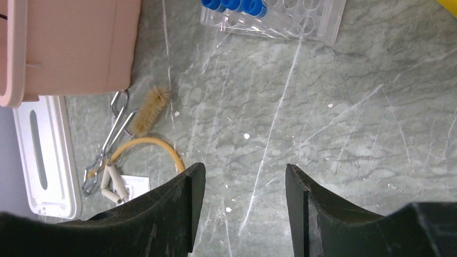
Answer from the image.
fingertips to the pink bin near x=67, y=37 along approach axis (millimeters)	188
lateral move to align with the pink bin (millimeters; use signs: + is right)	-205
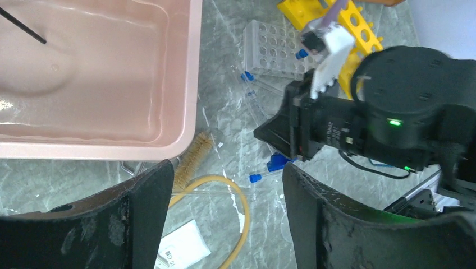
fingertips to the pink bin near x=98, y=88 along approach axis (millimeters)	164
lateral move to align with the pink bin (millimeters; positive means right)	-176
